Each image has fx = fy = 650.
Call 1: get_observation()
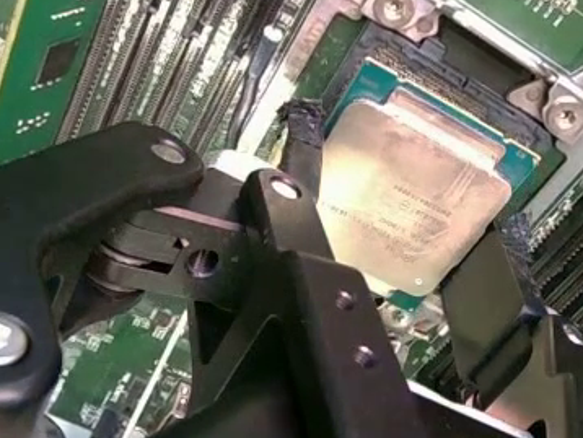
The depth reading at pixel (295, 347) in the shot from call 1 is 3.1 in.
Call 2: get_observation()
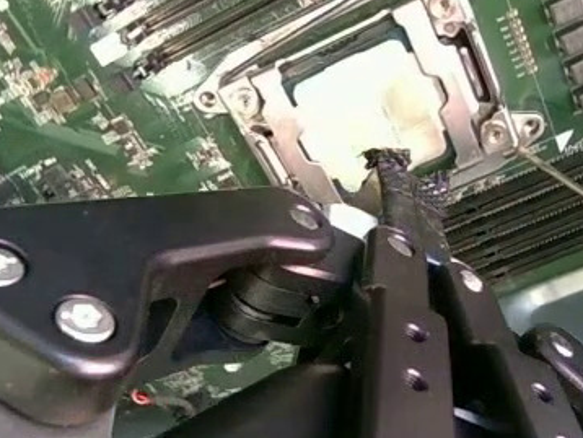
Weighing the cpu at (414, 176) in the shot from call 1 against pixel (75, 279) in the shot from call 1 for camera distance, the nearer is pixel (75, 279) in the shot from call 1.
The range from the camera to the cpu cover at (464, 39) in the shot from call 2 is 8.0 in.
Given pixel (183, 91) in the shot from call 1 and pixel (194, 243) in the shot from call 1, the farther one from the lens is pixel (183, 91) in the shot from call 1.
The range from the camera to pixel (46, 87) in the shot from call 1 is 5.6 in.
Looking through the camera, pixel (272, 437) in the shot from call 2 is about 2.8 in away.
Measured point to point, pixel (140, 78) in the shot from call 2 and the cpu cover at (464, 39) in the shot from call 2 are 4.0 in apart.
